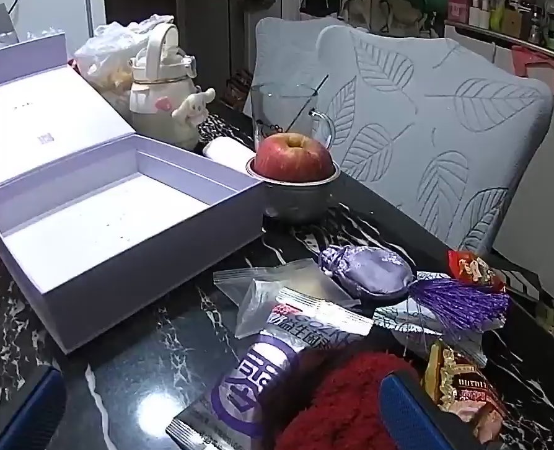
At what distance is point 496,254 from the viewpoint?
1.56m

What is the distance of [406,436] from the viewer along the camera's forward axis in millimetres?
89

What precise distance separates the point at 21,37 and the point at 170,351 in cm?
108.0

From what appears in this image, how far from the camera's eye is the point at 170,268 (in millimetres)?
292

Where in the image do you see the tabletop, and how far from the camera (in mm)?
(128, 398), 213 mm

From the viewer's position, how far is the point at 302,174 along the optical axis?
0.36 m

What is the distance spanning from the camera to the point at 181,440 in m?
0.19

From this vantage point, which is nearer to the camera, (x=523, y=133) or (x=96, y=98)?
(x=523, y=133)

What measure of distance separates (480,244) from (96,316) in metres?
0.47

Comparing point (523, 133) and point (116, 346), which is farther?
point (523, 133)

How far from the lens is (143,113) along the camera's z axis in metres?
0.48

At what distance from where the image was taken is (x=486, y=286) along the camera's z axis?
296mm

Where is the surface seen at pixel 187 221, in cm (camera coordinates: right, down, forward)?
(-6.9, -0.3, 29.1)

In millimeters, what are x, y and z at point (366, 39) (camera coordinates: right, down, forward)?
(172, -337, 626)

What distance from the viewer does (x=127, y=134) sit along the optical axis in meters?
0.46

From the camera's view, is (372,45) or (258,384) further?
(372,45)

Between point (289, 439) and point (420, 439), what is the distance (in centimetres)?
9.3

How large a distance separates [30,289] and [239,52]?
9.985 feet
